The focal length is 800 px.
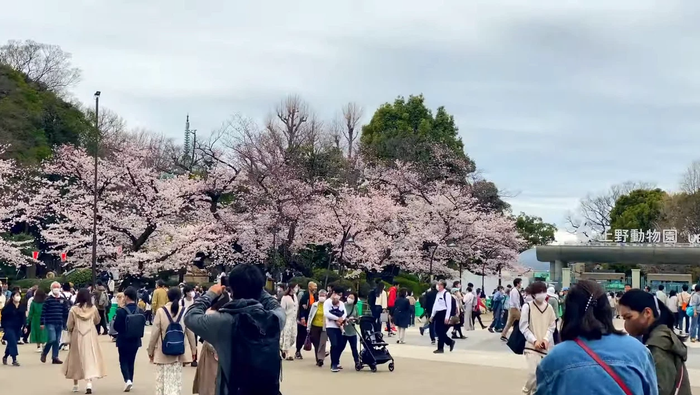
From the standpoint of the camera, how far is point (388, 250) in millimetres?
41656

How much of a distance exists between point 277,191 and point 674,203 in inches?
1446

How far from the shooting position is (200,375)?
9.55 m

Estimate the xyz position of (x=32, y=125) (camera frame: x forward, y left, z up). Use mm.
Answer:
(46438, 18513, 4224)

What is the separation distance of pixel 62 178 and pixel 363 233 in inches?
643

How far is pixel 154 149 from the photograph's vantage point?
4844cm

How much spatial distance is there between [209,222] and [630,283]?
2450 centimetres

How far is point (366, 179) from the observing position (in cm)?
4609

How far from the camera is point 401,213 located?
43.7 meters

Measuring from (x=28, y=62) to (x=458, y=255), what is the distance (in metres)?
35.0

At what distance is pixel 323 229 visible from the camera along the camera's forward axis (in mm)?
38219

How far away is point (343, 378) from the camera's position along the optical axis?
43.7ft

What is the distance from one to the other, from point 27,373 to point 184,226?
24.9 meters

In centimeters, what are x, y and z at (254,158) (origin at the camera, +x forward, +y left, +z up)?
(3884, 469, 191)

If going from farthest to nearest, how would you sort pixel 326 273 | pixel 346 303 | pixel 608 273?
pixel 608 273 → pixel 326 273 → pixel 346 303

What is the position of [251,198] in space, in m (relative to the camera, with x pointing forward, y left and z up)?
(37.22, 4.60, -0.03)

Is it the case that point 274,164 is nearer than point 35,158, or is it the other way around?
point 274,164

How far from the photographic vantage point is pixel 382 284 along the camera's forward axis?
81.0ft

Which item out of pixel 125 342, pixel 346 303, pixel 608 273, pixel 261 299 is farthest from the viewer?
pixel 608 273

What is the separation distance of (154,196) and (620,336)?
119 feet

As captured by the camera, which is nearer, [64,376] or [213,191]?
[64,376]

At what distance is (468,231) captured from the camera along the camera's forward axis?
1735 inches
